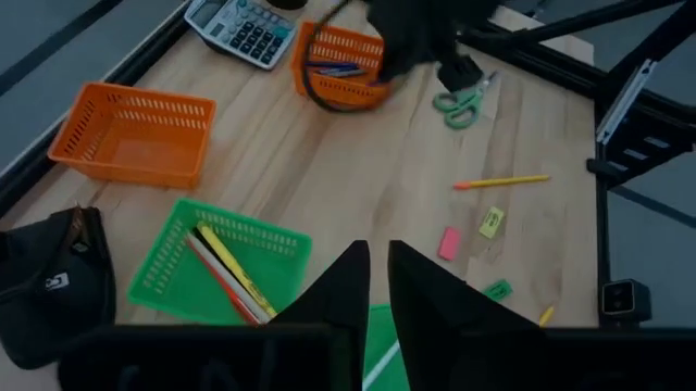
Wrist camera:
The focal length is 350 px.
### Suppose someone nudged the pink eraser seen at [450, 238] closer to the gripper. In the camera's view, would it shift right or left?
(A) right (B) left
B

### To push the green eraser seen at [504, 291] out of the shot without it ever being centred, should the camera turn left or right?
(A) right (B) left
B

